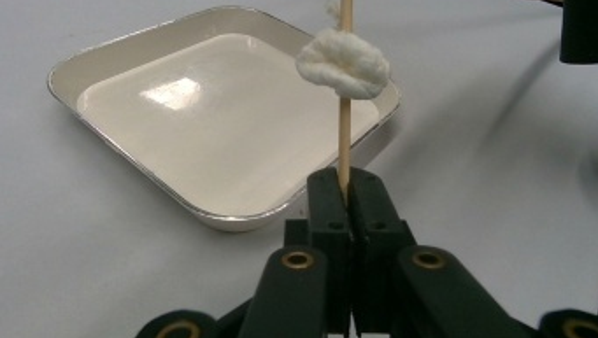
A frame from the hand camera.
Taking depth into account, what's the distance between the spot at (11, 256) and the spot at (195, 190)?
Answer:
Straight line: 7.3 centimeters.
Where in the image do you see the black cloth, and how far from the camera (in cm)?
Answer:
I can't find the black cloth in this picture.
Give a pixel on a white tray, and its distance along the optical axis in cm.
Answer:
(193, 125), 20.6 centimeters
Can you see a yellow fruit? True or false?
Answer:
False
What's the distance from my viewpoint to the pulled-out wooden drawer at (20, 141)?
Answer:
I don't see any pulled-out wooden drawer in this image.
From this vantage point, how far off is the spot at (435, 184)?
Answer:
Estimated at 20.2 centimeters.
